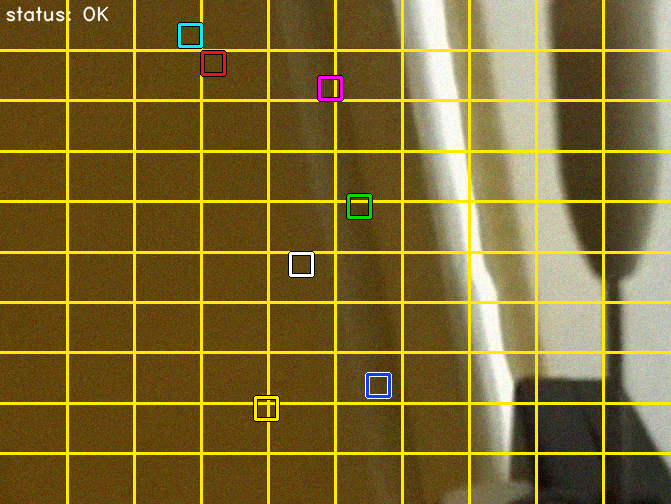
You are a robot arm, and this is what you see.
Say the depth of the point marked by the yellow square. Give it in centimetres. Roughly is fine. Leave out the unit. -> 22
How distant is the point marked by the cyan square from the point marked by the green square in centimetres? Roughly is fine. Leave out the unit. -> 4
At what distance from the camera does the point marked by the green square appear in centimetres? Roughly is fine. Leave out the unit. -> 19
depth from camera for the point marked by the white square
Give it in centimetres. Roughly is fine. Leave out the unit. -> 20
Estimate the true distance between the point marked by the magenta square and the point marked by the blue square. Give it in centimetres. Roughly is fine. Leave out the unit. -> 5
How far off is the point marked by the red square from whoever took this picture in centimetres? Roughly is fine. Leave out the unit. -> 20
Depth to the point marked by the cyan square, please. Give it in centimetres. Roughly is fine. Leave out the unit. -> 21
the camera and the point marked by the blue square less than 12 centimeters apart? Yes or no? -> No.
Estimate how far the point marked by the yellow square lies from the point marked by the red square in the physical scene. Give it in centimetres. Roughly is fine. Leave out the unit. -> 6
